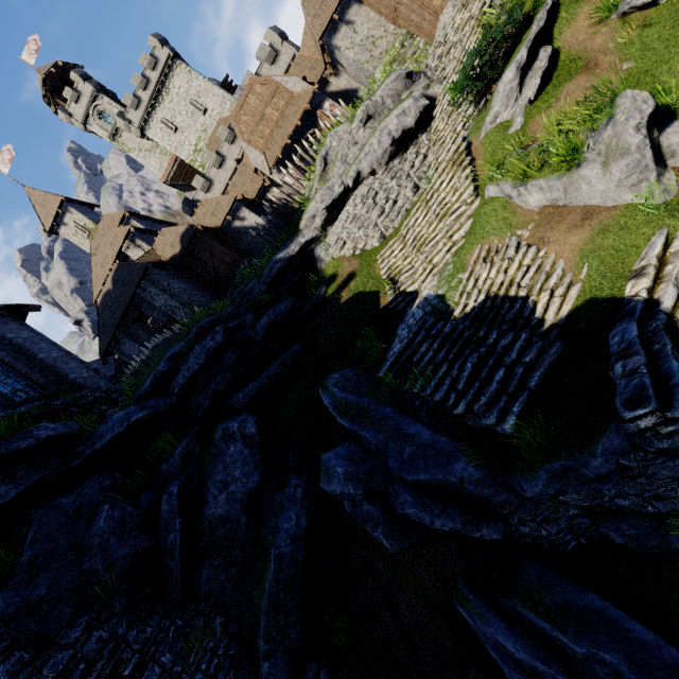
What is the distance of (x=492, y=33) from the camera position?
908 cm

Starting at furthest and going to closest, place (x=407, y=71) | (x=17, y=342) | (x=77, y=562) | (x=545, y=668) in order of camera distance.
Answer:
(x=407, y=71) → (x=17, y=342) → (x=77, y=562) → (x=545, y=668)

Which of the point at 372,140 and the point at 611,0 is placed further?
the point at 372,140

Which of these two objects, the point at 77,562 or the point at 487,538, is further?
the point at 77,562

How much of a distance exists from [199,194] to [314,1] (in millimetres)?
23010

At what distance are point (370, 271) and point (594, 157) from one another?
9191mm

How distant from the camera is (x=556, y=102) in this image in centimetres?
880

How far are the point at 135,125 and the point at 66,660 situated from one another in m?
54.1

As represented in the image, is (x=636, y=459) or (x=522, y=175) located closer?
(x=636, y=459)

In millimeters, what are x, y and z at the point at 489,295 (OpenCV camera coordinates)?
(3838, -1126, 8680)

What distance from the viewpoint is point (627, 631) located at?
546cm

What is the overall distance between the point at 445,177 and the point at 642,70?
5.19 m

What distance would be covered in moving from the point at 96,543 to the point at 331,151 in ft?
56.5

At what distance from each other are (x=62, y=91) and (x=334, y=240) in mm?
60484

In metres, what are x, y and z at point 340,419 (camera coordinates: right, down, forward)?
(0.01, 2.13, 9.05)

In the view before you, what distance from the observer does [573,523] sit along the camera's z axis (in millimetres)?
6621

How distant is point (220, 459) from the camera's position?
10.1 metres

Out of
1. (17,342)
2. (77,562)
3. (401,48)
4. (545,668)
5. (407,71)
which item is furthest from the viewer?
(401,48)

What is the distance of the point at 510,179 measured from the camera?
833 centimetres

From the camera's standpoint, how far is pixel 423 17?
19.8m

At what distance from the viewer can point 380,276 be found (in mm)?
14836

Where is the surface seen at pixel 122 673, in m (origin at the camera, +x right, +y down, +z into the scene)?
(-4.69, 7.21, 7.34)

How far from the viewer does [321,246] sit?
16.7 metres
